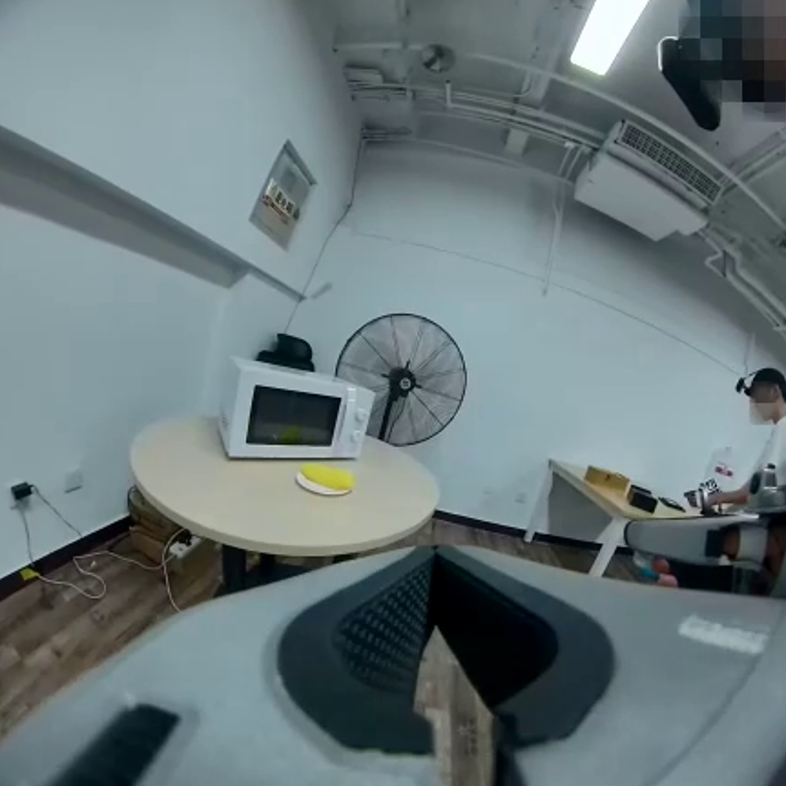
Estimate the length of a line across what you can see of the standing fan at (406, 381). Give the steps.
Real size ~ 80.0 cm
Edges: (370, 319), (438, 433)
Apparent size = sqrt((438 - 370)**2 + (433 - 319)**2) = 133 px
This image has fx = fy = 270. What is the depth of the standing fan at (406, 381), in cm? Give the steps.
Distance = focal length * real size / apparent size = 270 * 80.0 / 133 = 162.4 cm
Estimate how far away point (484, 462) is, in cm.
217.7
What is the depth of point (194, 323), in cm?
118.3
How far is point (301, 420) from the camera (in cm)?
78.6
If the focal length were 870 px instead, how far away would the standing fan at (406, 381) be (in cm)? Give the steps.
Distance = focal length * real size / apparent size = 870 * 80.0 / 133 = 523.3 cm
